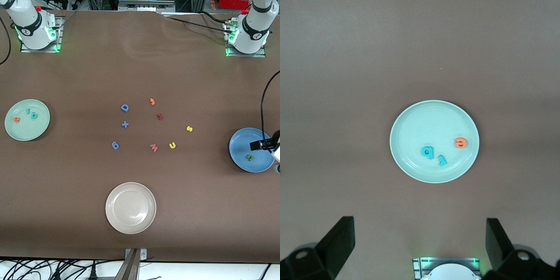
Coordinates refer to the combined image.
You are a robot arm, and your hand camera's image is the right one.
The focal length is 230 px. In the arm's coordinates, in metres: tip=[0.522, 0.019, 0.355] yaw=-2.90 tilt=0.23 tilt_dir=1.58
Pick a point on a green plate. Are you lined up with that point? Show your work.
Green plate: pixel (407, 125)
Where the gripper would land: (439, 114)
Gap right in the image ≈ -0.071 m
Gap up in the image ≈ -0.025 m
Image right, in the arm's axes = (cos(yaw), sin(yaw)) = (cos(-2.90), sin(-2.90)) = (-0.971, -0.239)
Image up, in the arm's axes = (-sin(yaw), cos(yaw)) = (0.239, -0.971)
Move = gap right × image right + gap up × image up = -0.071 × (-0.971, -0.239) + (-0.025) × (0.239, -0.971) = (0.063, 0.041) m
New position = tip + move = (0.522, 0.019) + (0.063, 0.041) = (0.585, 0.060) m
Distance to move = √(0.063² + 0.041²) = 0.075 m
Lined up (within 0.02 m)? 0.075 ≥ 0.02, so no
